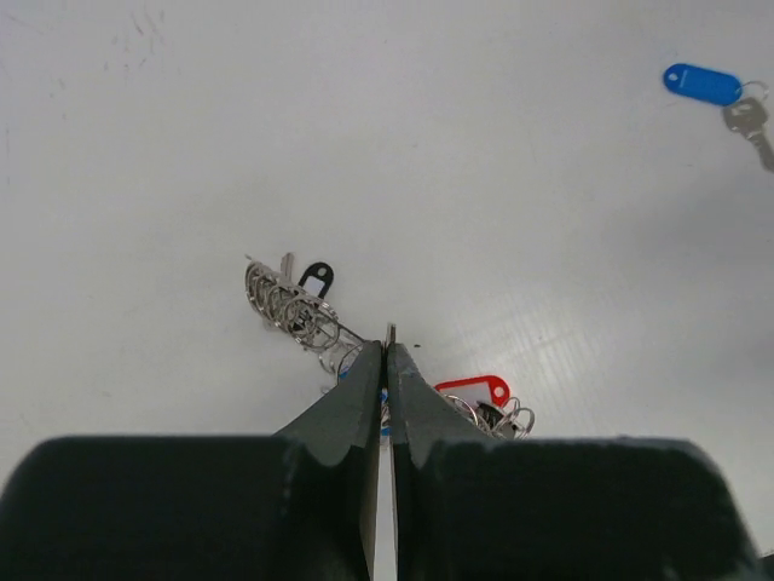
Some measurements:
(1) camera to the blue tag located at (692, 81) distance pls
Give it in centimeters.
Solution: 30.5
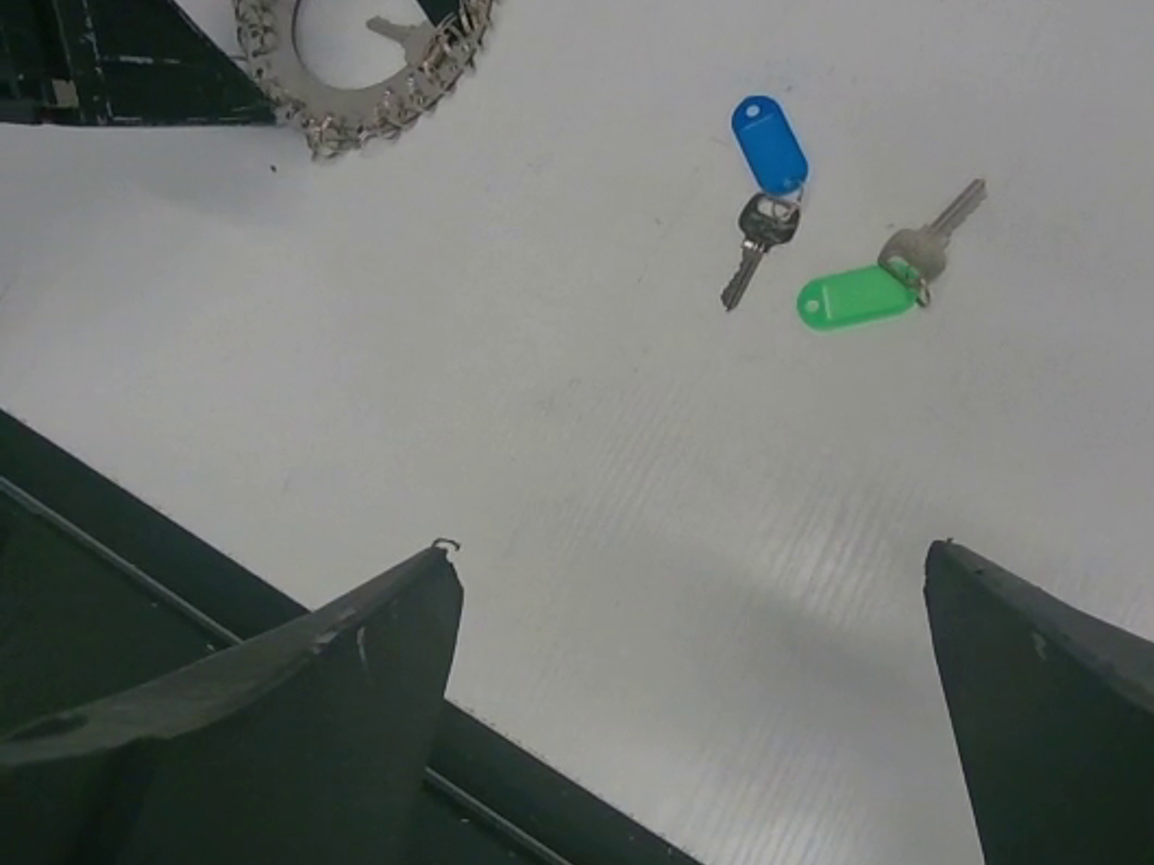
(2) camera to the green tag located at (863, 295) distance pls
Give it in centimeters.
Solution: 34.0
